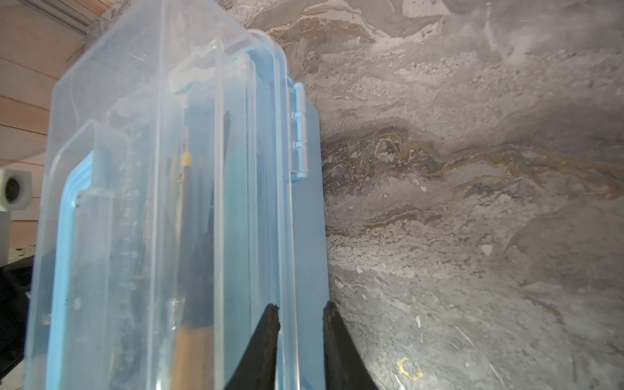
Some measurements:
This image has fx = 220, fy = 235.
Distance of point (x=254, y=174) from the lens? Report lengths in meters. 0.104 meters, roughly.
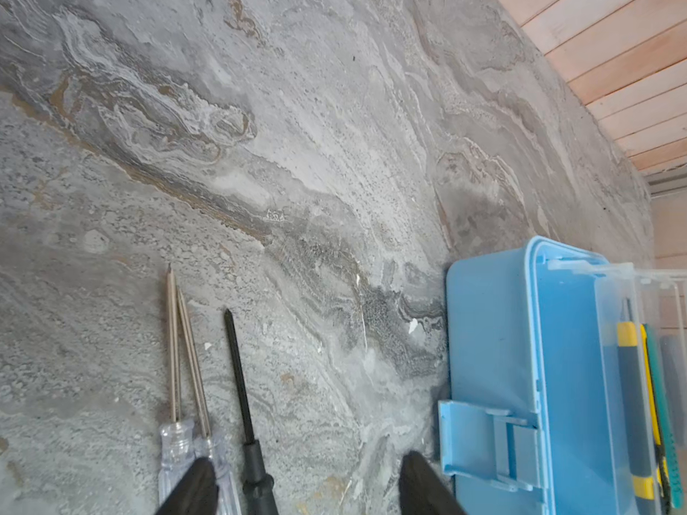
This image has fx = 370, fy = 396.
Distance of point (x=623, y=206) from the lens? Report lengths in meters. 0.643 meters, roughly.
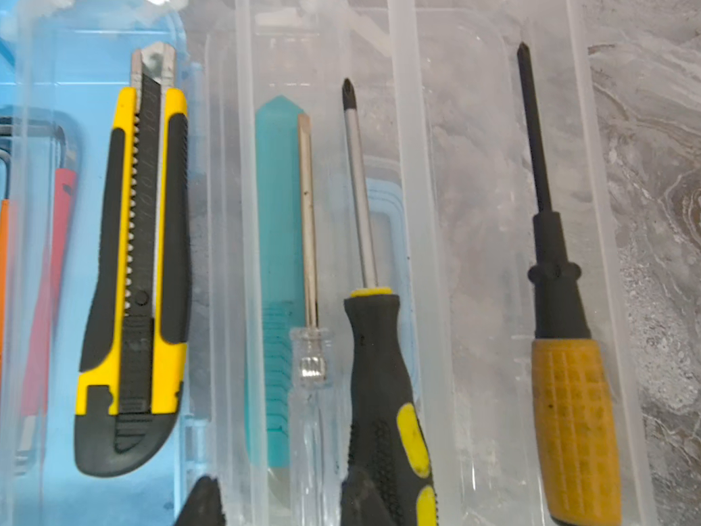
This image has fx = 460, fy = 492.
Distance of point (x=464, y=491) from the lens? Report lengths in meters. 0.282 meters, roughly.
